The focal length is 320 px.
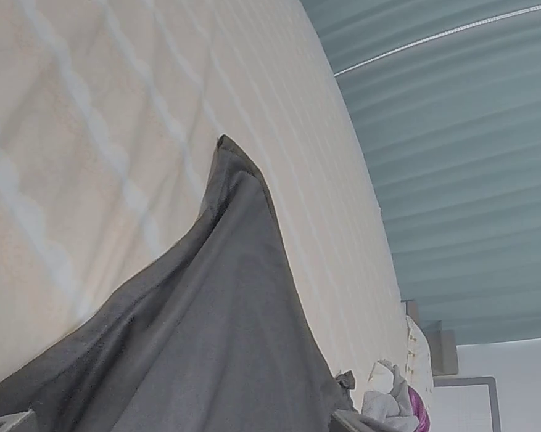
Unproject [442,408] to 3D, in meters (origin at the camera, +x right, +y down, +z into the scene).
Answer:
(0.943, 0.931, 1.432)

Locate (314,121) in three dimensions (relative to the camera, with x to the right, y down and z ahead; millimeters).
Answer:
(99, -208, 716)

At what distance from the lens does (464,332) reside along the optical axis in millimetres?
1872

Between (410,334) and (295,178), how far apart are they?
4.360ft

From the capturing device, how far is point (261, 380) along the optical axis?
289mm

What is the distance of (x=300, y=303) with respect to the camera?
386mm

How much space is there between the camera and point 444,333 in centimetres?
189.6

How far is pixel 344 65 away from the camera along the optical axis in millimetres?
1496

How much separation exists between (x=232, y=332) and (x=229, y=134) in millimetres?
208

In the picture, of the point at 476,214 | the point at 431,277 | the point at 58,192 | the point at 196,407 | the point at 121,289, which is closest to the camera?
the point at 58,192

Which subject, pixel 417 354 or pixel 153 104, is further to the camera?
pixel 417 354

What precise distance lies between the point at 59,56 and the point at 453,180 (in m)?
1.72

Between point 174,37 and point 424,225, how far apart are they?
1.66m

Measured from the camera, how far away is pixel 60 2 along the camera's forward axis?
0.600ft

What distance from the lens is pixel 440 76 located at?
1.38 m

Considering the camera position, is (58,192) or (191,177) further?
(191,177)

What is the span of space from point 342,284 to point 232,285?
0.37 meters

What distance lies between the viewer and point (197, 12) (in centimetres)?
36.9

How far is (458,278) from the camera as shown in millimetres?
1734

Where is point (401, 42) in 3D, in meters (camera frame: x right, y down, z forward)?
(0.613, -0.777, 1.378)

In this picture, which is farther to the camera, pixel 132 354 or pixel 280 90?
pixel 280 90

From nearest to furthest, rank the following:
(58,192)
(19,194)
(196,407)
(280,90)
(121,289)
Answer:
(19,194)
(58,192)
(121,289)
(196,407)
(280,90)
